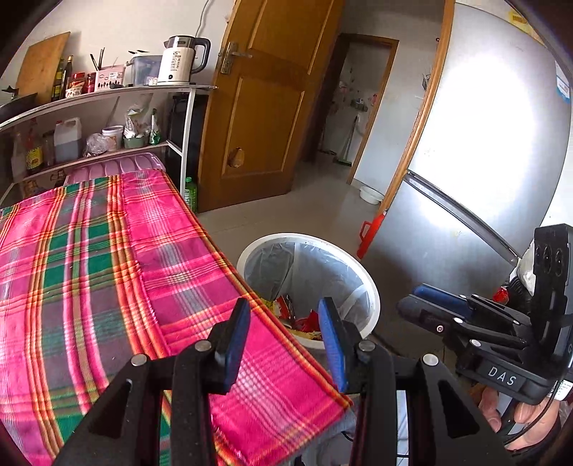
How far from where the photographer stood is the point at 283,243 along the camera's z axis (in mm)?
421

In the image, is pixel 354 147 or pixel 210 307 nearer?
pixel 210 307

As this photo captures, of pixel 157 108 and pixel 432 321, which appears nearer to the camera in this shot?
pixel 432 321

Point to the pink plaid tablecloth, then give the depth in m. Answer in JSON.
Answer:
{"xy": [107, 269], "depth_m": 0.199}

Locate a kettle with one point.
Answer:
(181, 59)

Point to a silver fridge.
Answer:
[484,161]

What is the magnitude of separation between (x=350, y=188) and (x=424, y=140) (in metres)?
1.961

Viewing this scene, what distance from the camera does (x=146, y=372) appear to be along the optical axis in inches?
2.26

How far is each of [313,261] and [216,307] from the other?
272 mm

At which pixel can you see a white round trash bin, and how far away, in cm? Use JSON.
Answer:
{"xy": [362, 276], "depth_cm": 39.0}

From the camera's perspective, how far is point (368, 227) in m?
1.199

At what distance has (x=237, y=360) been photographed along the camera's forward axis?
0.080m

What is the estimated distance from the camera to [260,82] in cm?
94.7

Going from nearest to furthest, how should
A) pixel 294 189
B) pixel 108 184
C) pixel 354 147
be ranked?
pixel 108 184, pixel 294 189, pixel 354 147

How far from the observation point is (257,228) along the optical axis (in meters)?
1.270

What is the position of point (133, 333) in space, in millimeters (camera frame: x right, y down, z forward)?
(-138, 80, 158)

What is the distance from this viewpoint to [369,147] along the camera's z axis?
85.75 inches

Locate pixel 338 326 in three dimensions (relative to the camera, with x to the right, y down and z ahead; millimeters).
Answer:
(24, 35, 90)

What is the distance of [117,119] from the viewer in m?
0.810

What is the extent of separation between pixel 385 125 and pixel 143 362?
259.7cm

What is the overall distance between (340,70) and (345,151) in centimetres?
144.3

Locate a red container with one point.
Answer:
(371, 229)
